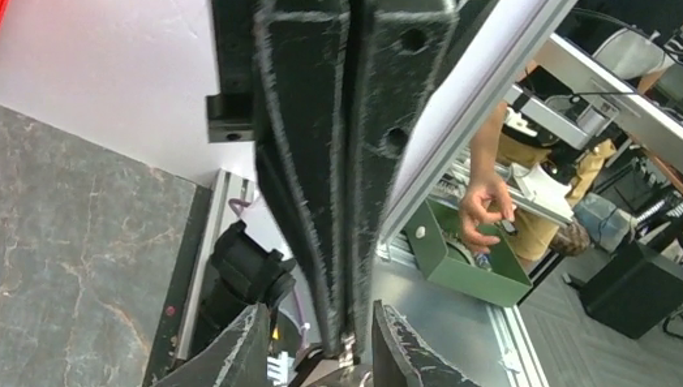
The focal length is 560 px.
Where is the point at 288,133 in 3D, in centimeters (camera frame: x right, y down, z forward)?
(-1.5, -1.6, 15.9)

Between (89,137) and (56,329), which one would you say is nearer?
(56,329)

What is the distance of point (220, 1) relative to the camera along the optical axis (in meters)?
0.143

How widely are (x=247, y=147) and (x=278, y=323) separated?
0.307m

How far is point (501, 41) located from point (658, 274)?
2698 mm

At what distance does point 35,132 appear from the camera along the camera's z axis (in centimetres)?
74.6

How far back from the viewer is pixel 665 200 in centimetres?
411.5

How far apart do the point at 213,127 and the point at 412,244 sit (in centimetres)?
80.8

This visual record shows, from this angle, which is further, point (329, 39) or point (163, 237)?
point (163, 237)

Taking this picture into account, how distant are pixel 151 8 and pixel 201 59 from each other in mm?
88

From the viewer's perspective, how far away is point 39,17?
0.738 m

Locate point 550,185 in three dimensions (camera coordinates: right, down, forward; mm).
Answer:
(539, -18, 1475)

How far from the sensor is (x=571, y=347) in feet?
8.872

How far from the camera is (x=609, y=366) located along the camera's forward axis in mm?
2747

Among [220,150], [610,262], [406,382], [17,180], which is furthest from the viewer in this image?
[610,262]

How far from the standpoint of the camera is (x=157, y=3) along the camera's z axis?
74.3cm

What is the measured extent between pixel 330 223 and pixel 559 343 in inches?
110.22

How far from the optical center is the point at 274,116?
0.514 ft

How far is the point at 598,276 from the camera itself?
3205 millimetres

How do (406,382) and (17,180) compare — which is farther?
(17,180)

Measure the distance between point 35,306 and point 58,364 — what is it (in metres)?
0.070

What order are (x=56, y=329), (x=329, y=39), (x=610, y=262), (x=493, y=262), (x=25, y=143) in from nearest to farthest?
1. (x=329, y=39)
2. (x=56, y=329)
3. (x=25, y=143)
4. (x=493, y=262)
5. (x=610, y=262)

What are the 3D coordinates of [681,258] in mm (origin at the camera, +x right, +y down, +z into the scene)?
(2129, 413, 3550)
